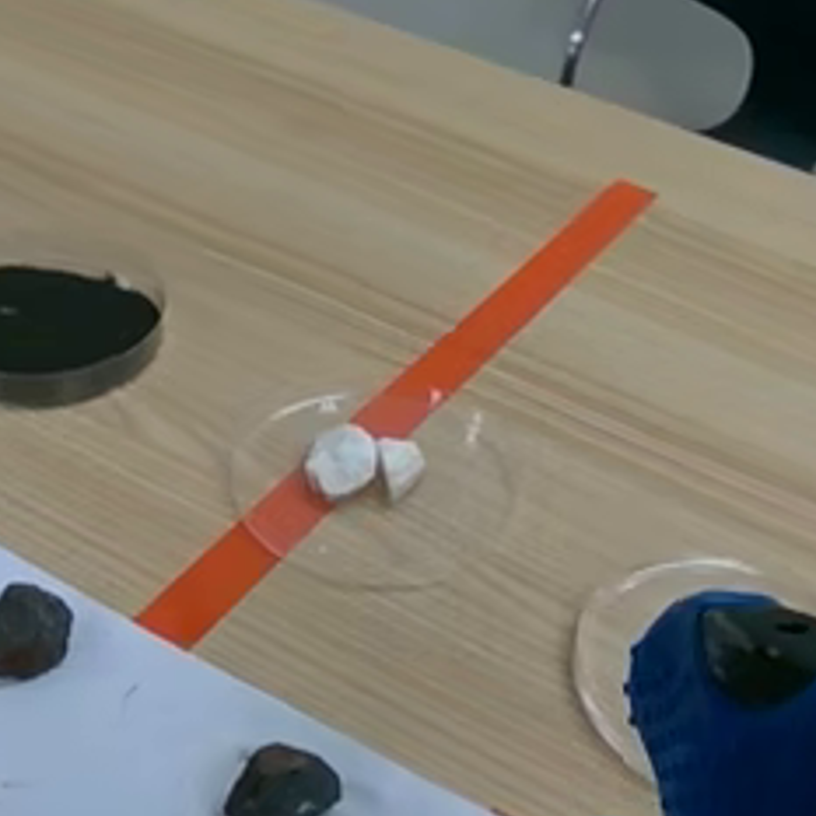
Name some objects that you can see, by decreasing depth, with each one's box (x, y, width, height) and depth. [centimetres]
- clear petri dish: [228, 392, 290, 196]; 44.2 cm
- white stone: [378, 438, 49, 66]; 43.5 cm
- white stone: [305, 424, 73, 80]; 43.2 cm
- clear petri dish: [571, 557, 206, 224]; 41.3 cm

